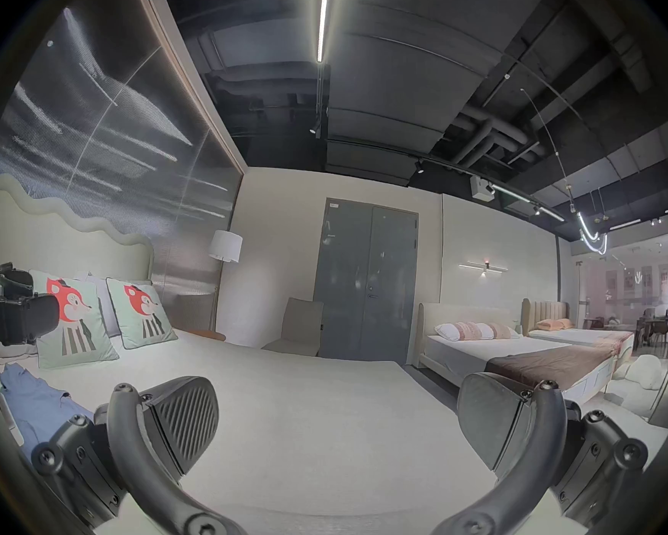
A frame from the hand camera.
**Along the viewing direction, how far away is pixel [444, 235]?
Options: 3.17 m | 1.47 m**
3.17 m

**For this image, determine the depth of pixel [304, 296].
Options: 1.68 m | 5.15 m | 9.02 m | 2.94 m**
2.94 m

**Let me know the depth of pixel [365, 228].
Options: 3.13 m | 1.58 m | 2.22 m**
3.13 m

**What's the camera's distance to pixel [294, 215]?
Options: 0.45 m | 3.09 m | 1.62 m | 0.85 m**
3.09 m

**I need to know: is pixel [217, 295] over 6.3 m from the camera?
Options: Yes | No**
No

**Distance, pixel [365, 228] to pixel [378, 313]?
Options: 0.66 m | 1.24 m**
1.24 m

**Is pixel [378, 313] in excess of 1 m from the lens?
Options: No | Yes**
Yes

